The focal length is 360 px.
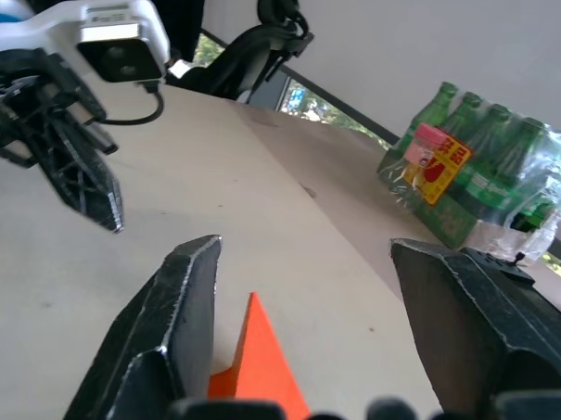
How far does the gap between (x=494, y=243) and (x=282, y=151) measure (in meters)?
0.30

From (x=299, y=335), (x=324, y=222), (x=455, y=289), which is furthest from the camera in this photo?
(x=324, y=222)

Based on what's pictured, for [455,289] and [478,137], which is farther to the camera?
[478,137]

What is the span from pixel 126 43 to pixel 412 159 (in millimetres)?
389

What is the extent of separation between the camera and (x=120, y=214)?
0.18m

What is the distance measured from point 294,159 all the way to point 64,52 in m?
0.35

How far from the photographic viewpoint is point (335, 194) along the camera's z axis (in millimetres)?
474

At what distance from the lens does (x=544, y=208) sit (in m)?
0.42

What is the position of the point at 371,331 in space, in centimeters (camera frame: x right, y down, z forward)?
(6.7, 8.9, 26.6)

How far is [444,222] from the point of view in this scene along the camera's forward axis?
449 millimetres

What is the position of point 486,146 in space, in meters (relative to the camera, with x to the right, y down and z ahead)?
(0.241, -0.074, 0.418)

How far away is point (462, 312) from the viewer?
0.226 ft

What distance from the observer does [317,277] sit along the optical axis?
300 millimetres

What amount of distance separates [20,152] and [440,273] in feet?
0.82

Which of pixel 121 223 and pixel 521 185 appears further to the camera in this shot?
pixel 521 185

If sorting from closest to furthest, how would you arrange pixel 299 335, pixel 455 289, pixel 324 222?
pixel 455 289, pixel 299 335, pixel 324 222

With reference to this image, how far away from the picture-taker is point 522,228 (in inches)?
16.85

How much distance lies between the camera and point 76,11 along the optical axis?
20.2cm

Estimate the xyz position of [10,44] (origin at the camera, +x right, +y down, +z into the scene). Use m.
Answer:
(-0.144, -0.088, 0.191)

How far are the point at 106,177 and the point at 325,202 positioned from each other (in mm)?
293

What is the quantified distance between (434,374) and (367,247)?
30.8 centimetres

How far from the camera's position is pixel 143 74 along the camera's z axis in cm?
21.8

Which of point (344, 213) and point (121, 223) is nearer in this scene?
point (121, 223)
